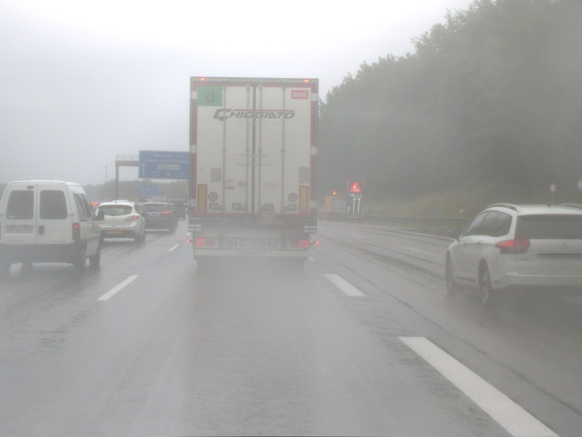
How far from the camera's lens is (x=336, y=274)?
981 inches

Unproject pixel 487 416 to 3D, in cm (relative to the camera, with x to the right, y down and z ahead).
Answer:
(141, 141, 896)

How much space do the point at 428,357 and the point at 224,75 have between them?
44.3 ft

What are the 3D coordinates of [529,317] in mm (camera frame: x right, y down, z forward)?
(3047, 1255, 15967)

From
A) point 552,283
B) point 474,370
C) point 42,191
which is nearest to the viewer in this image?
point 474,370

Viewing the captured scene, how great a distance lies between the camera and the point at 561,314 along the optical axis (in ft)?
51.9

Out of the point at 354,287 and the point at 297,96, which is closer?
the point at 354,287

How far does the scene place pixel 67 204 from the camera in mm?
24818

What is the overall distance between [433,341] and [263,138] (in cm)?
1180

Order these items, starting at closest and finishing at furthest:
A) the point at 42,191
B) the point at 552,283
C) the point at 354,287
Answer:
the point at 552,283 < the point at 354,287 < the point at 42,191

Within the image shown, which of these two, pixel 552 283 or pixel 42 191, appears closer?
pixel 552 283

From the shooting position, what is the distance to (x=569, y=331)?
1582 cm

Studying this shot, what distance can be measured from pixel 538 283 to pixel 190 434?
1071 cm

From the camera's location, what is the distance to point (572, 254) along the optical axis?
52.0 ft

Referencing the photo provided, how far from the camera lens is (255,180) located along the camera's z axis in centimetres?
2491

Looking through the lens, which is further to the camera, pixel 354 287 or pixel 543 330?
pixel 354 287

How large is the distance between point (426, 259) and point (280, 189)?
127 inches

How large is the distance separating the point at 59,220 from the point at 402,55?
753cm

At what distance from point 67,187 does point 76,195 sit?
0.24m

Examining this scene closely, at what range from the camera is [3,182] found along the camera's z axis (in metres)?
24.7

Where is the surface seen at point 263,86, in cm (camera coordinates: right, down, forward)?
(-55, -262, 2488)

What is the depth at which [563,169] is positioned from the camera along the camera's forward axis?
249 feet

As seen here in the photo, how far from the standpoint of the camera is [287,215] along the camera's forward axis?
24.9 metres
